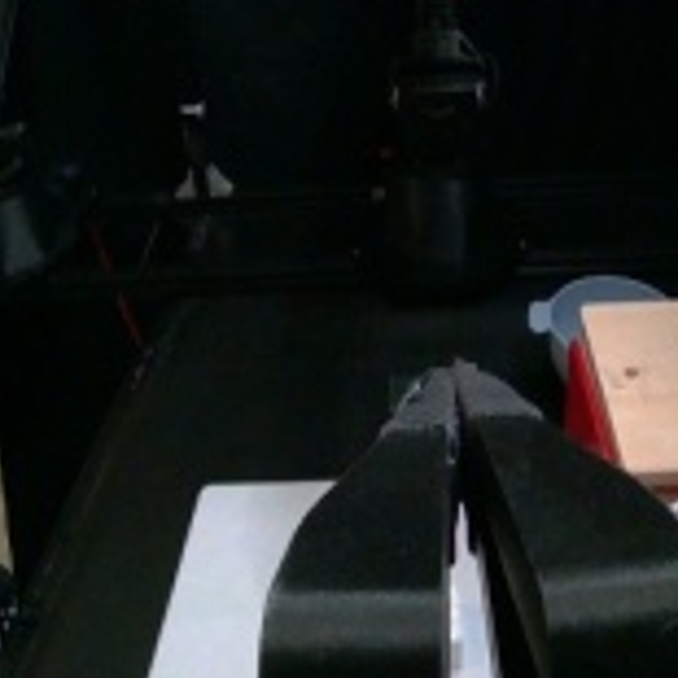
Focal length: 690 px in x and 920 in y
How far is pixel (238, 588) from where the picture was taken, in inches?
19.8 inches
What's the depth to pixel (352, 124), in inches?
34.2 inches
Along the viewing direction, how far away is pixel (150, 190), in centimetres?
92.9 centimetres
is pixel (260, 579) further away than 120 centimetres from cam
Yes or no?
No
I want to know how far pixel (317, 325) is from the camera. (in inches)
30.2 inches
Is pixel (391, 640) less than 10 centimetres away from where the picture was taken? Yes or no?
Yes
